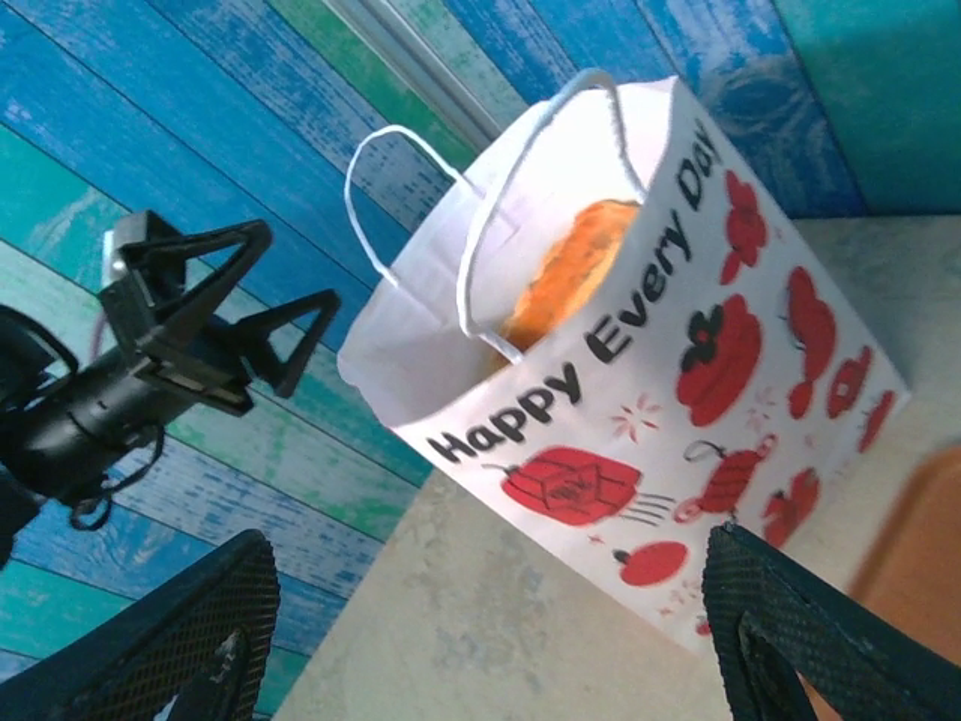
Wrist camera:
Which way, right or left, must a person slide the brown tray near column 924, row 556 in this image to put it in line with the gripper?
Left.
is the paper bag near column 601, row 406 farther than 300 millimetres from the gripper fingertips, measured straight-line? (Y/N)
N.
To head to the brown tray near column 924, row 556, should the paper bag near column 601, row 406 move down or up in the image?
Down.
